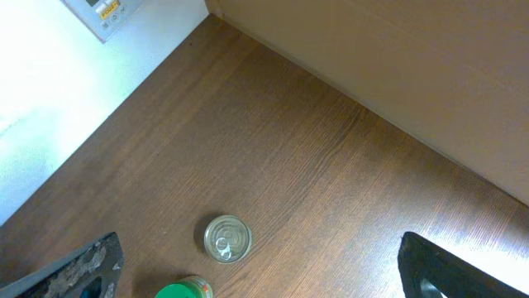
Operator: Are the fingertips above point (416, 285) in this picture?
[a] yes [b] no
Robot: a
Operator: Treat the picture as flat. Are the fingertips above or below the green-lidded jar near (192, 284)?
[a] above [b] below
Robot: a
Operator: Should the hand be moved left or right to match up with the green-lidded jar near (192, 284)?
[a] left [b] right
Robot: a
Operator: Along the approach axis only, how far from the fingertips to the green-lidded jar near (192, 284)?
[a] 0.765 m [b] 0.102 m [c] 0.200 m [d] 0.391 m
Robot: c
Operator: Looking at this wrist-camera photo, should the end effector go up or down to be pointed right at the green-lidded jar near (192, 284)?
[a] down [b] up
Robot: a
